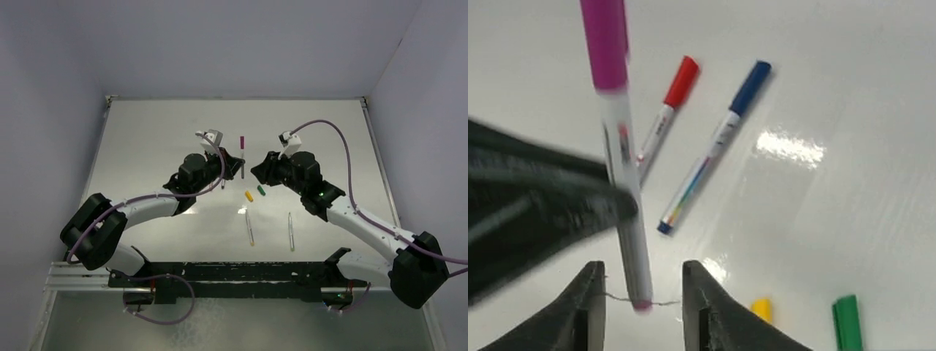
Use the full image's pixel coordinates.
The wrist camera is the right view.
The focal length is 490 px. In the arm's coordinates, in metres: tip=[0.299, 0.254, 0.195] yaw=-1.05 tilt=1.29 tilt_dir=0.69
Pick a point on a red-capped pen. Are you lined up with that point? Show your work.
Red-capped pen: at (666, 113)
Where the gripper would land, going straight down: (790, 332)
Gap right in the picture ≈ -0.073 m
Gap up in the picture ≈ 0.169 m
Picture right, in the arm's axes = (cos(yaw), sin(yaw)) = (cos(-1.05), sin(-1.05)) = (0.498, -0.867)
Picture up, in the arm's axes = (-sin(yaw), cos(yaw)) = (0.867, 0.498)
Move = gap right · picture right + gap up · picture up = -0.073 · (0.498, -0.867) + 0.169 · (0.867, 0.498) = (0.110, 0.147) m
Target = tip + move = (0.299, 0.254) + (0.110, 0.147) = (0.409, 0.401) m
Distance to move = √(0.110² + 0.147²) = 0.184 m
Lined up (within 0.02 m)? 0.184 ≥ 0.02, so no
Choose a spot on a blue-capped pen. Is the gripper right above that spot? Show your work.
Blue-capped pen: at (719, 147)
Where the gripper would land, going straight down: (790, 332)
Gap right in the picture ≈ -0.035 m
Gap up in the picture ≈ 0.131 m
Picture right, in the arm's axes = (cos(yaw), sin(yaw)) = (cos(-1.05), sin(-1.05)) = (0.498, -0.867)
Picture up, in the arm's axes = (-sin(yaw), cos(yaw)) = (0.867, 0.498)
Move = gap right · picture right + gap up · picture up = -0.035 · (0.498, -0.867) + 0.131 · (0.867, 0.498) = (0.096, 0.096) m
Target = tip + move = (0.299, 0.254) + (0.096, 0.096) = (0.395, 0.350) m
Distance to move = √(0.096² + 0.096²) = 0.136 m
Lined up (within 0.02 m)? 0.136 ≥ 0.02, so no
